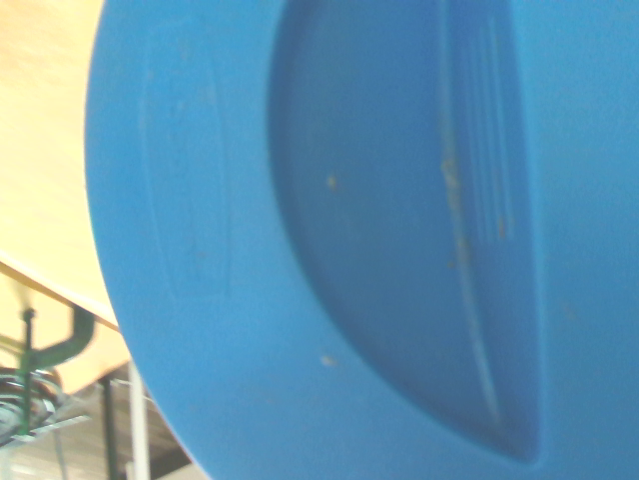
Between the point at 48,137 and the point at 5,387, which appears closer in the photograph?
the point at 48,137

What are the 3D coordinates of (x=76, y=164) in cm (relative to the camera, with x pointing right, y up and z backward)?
(-14.1, 4.1, -35.2)

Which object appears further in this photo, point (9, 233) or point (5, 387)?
point (5, 387)

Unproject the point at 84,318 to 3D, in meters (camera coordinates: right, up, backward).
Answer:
(-0.187, -0.066, -0.484)

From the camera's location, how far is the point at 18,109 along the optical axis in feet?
1.05

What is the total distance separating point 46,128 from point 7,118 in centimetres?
1.9

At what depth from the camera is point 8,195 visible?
14.21 inches

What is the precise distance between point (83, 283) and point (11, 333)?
0.13 metres

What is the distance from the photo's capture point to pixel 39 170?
1.151 feet

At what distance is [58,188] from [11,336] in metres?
0.21

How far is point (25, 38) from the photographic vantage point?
29.1 cm

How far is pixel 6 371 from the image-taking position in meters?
0.53

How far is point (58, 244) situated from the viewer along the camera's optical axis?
39.3 cm

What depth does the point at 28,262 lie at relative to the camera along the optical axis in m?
0.40

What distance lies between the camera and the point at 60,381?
22.22 inches

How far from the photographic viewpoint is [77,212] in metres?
0.38

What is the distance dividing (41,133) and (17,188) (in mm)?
45

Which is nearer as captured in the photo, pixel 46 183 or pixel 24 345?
pixel 46 183

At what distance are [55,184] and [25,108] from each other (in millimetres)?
54

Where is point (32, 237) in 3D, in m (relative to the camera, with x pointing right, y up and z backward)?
(-0.182, -0.002, -0.386)
